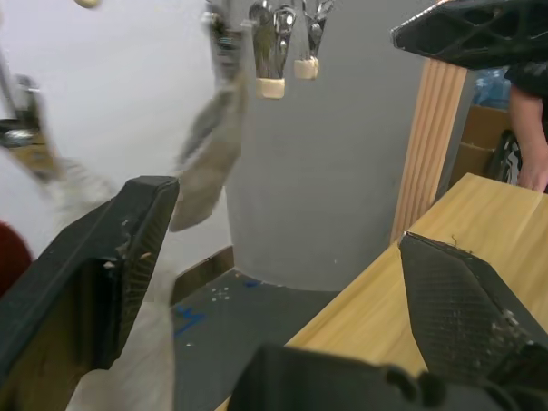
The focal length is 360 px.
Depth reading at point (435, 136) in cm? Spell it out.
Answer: forty-nine centimetres
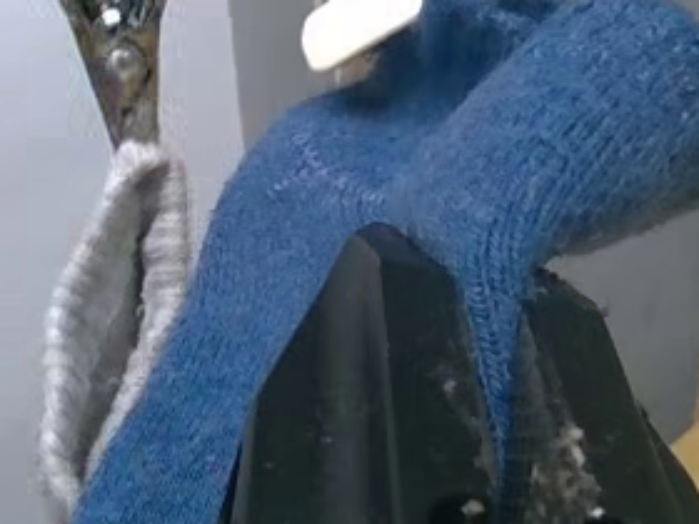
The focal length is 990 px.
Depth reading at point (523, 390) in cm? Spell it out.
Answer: seven centimetres
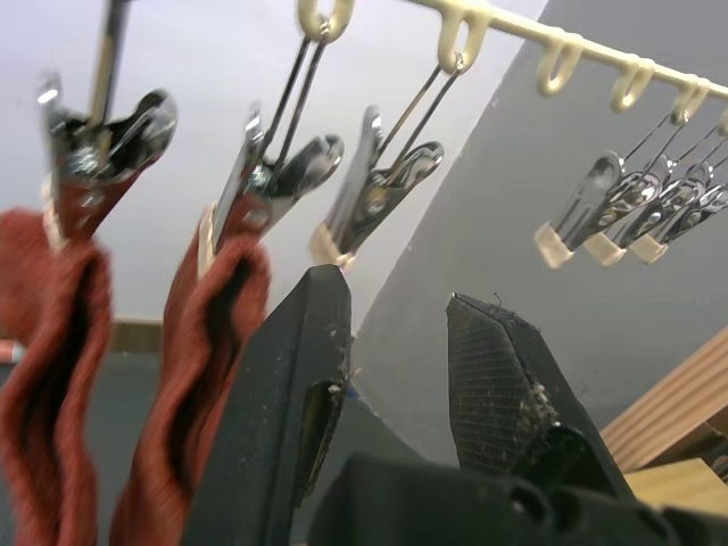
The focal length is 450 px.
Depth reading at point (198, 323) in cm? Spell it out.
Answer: twelve centimetres
